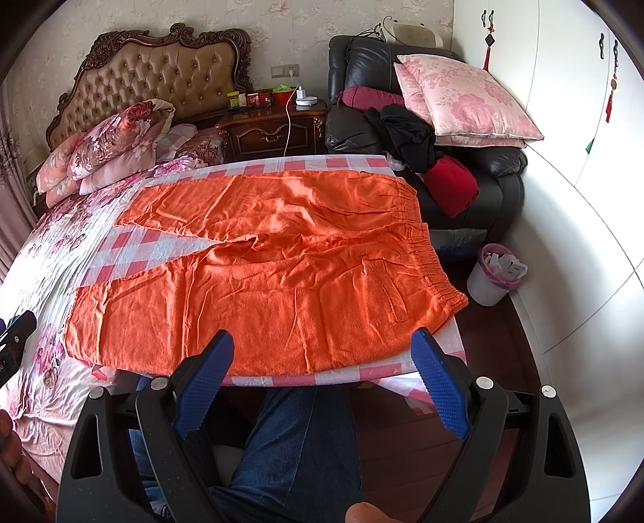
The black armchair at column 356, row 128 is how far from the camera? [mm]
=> 812 mm
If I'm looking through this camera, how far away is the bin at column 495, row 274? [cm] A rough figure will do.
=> 85 cm
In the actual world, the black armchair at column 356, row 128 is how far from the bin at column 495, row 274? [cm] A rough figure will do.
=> 80 cm
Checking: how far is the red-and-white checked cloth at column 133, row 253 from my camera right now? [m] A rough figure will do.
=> 0.44 m
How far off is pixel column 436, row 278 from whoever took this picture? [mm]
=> 348 mm
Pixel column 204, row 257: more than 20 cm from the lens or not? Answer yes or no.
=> yes
